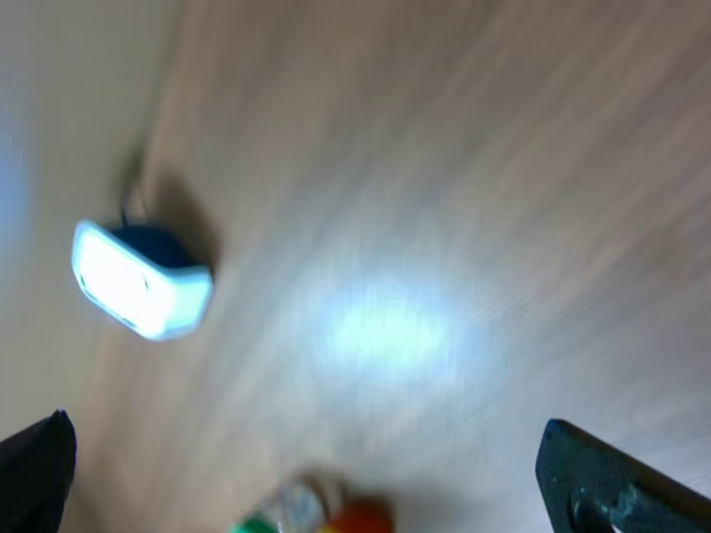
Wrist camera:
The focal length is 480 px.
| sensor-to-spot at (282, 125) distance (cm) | 39 |
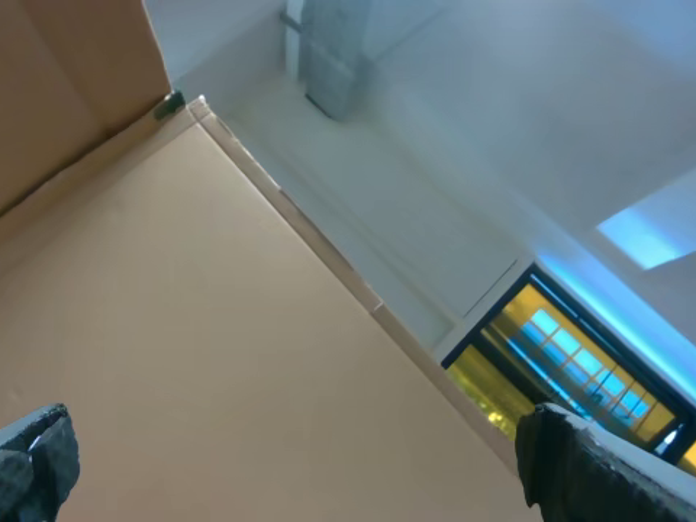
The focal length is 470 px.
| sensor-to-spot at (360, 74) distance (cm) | 255 |
